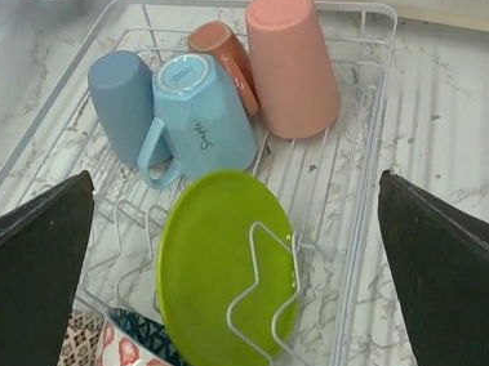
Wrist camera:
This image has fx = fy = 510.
Prompt: Looking from the gripper camera, is the salmon-pink mug at column 298, row 94 or the lime-green plate at column 204, row 264 the one closer to the fingertips? Answer in JSON.
Response: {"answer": "lime-green plate"}

Prompt: The salmon-pink mug at column 298, row 94 stays where it is. Does the light-blue mug at column 200, row 117 need to be moved left or right to reach it? Answer in JSON.
Response: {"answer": "right"}

Prompt: To get to the light-blue mug at column 200, row 117, what vertical direction in the photo does the lime-green plate at column 204, row 264 need to move in? Answer in JSON.
Response: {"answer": "up"}

